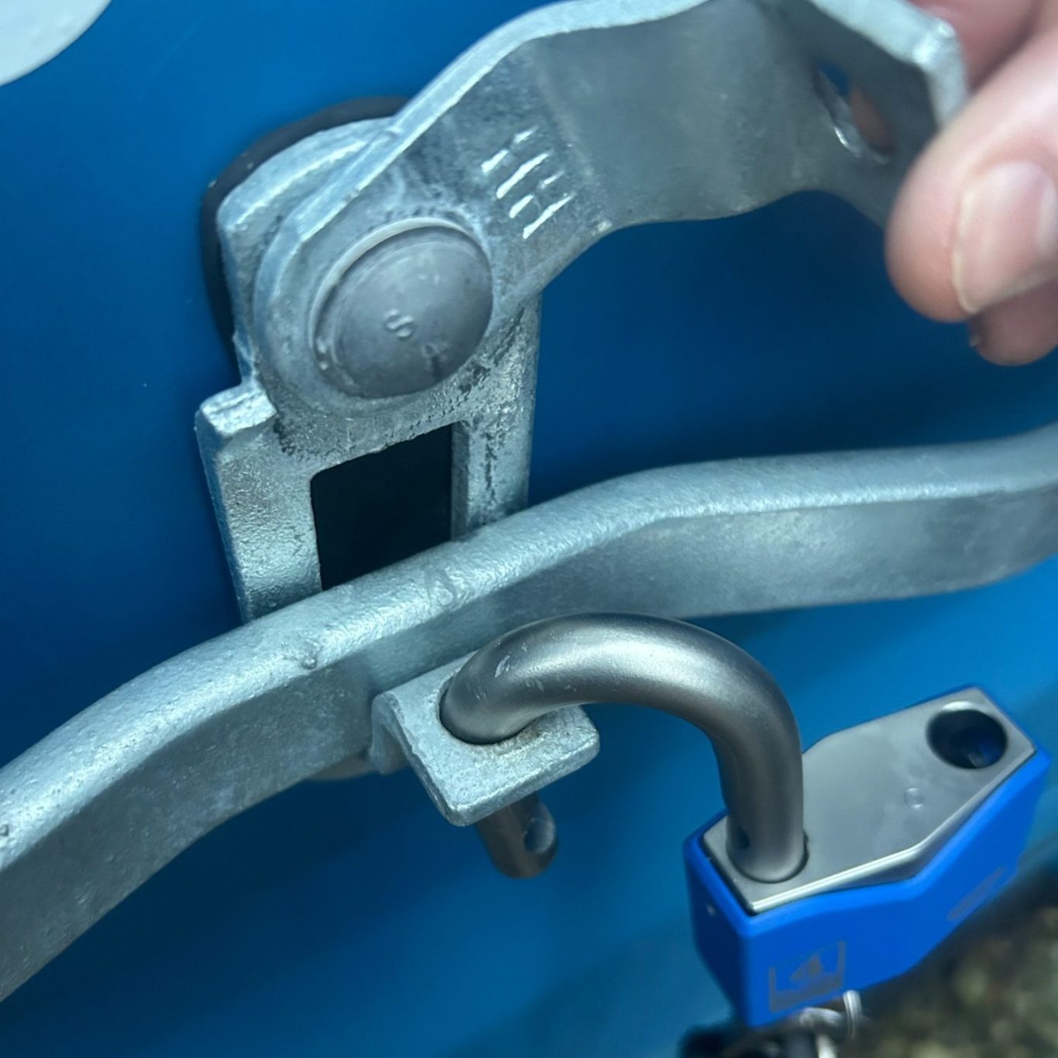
Operator: Which is at a greater distance from the camera, the round bolt head or the rectangular slot in bracket @ (x=383, y=506)?
Robot: the rectangular slot in bracket
Operator: From this vantage point, how far off is the metal bracket @ (x=468, y=763) (centimeters)? Round it.
Robot: around 26 cm
Operator: Could you tell me how far apart the metal bracket @ (x=468, y=763) and the rectangular slot in bracket @ (x=383, y=506) really are (centimeters)? Round it.
Robot: around 5 cm
Operator: Give me the depth of the spot at pixel (x=106, y=552). Use centimeters. Round it.
Robot: around 26 cm
Operator: Find the distance between the spot at pixel (x=565, y=192) and the camera. Use centimeters. Round it.
Robot: around 24 cm
Operator: What distance is the spot at pixel (x=811, y=626) from the camera at (centimeters)? Round it.
Robot: around 40 cm
Operator: What distance separates the spot at pixel (x=800, y=478) from the camera (centimeters)? Round it.
Robot: around 29 cm
